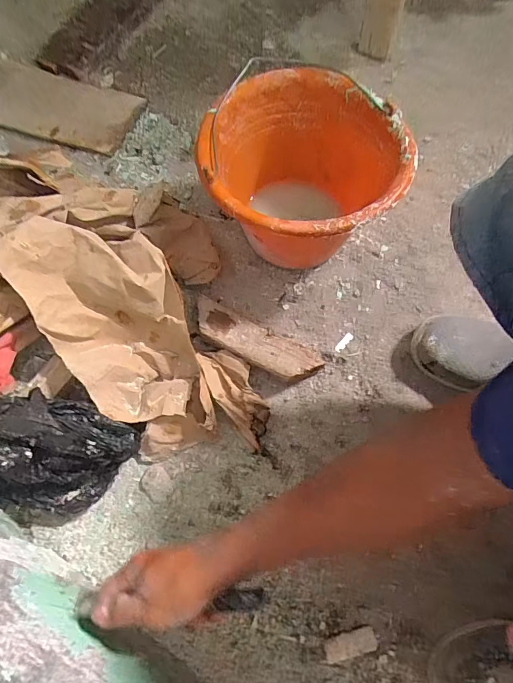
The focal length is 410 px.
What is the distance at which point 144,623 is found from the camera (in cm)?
34.1

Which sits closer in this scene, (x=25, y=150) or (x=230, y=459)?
(x=230, y=459)

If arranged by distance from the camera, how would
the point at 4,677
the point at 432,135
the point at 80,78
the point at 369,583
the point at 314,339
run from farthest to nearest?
the point at 80,78, the point at 432,135, the point at 314,339, the point at 369,583, the point at 4,677

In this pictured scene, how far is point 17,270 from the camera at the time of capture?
0.432m

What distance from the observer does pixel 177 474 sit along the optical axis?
51.7 cm

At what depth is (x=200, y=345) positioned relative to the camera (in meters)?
0.566

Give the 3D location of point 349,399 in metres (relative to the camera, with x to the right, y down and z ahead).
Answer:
(0.126, 0.078, 0.548)

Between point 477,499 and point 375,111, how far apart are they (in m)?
0.446

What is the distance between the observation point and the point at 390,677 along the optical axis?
44.9 centimetres

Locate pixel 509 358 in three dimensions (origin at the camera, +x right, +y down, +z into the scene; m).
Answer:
(0.310, 0.021, 0.498)

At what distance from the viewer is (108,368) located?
1.599 ft

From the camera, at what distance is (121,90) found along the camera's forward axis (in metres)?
0.747

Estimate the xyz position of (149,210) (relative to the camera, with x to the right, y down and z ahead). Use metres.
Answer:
(-0.149, -0.183, 0.565)

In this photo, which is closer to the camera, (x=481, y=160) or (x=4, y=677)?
(x=4, y=677)

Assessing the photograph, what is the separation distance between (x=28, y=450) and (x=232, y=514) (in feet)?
0.801

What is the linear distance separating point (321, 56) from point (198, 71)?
0.239 metres

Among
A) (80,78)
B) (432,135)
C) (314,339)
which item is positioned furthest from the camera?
(80,78)

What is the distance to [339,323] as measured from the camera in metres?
0.582

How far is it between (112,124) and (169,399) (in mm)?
515

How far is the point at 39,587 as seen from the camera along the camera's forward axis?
39.5 centimetres

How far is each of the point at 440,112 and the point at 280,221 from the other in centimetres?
45.6

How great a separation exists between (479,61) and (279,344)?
651mm

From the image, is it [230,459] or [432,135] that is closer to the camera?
[230,459]
